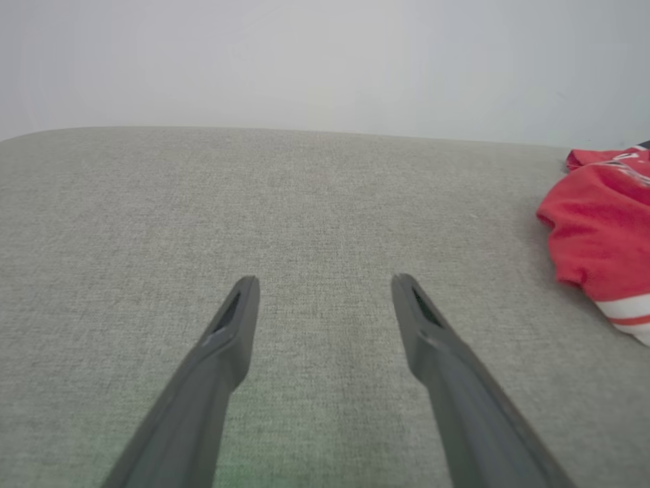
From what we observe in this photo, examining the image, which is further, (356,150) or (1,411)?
(356,150)

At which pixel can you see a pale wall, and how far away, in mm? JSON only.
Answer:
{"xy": [302, 61], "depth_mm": 461}

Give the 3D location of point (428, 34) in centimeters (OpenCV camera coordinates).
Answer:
(14.3, -28.9, 44.2)

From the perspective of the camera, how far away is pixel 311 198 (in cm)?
23.7

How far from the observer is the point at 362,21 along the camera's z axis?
16.86 inches

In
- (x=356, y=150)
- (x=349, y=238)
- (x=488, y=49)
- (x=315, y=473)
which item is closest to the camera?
(x=315, y=473)

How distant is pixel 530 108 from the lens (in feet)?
1.72

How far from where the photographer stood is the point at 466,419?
0.06 m

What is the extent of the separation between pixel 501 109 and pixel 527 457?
1.934ft

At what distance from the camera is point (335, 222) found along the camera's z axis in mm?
217

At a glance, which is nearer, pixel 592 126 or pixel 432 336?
pixel 432 336

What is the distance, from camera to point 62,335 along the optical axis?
0.503 ft

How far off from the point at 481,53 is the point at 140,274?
20.48 inches

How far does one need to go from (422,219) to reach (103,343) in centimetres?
19.1

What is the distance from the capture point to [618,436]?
0.420 ft

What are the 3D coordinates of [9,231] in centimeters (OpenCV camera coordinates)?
(-20.5, -0.8, 20.9)

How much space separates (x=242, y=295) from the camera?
93mm
